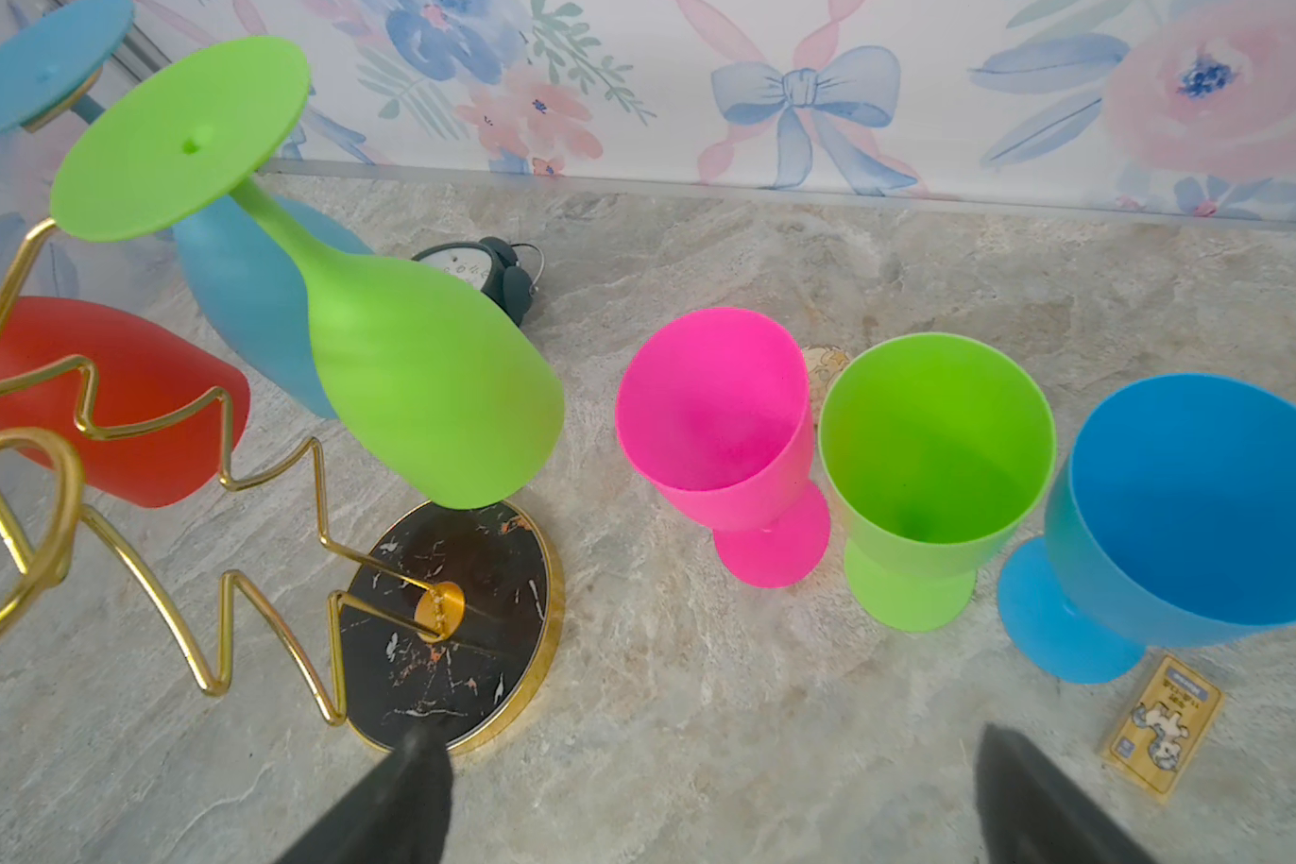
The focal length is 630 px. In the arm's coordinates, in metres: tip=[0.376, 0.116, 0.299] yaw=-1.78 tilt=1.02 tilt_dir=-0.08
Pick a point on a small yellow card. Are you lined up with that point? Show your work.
Small yellow card: pixel (1160, 731)
Where the gripper would land if it went straight down: (815, 798)
Gap right in the picture: about 0.168 m
Gap up in the picture: about 0.023 m
Picture right, in the arm's axes = (cos(yaw), sin(yaw)) = (cos(-1.78), sin(-1.78)) = (-0.208, -0.978)
Picture up, in the arm's axes = (-sin(yaw), cos(yaw)) = (0.978, -0.208)
Move = gap right * picture right + gap up * picture up = 0.168 * (-0.208, -0.978) + 0.023 * (0.978, -0.208) = (-0.012, -0.169) m
New position = tip + move = (0.376, 0.116) + (-0.012, -0.169) = (0.364, -0.053) m
Distance to move = sqrt((-0.012)^2 + (-0.169)^2) = 0.169 m
Lined up (within 0.02 m)? 0.169 >= 0.02, so no
